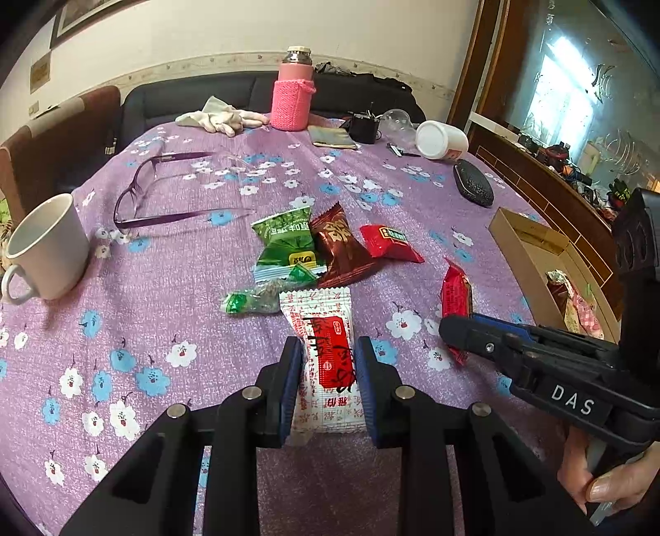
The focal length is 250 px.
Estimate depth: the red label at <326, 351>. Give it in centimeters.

11.3 cm

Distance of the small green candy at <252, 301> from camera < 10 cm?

No

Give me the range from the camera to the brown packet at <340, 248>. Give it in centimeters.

18.7 cm

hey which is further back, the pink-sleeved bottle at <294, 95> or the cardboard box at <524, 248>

The pink-sleeved bottle

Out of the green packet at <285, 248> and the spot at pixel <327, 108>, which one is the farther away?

The spot at pixel <327, 108>

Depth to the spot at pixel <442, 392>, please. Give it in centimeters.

14.4 cm

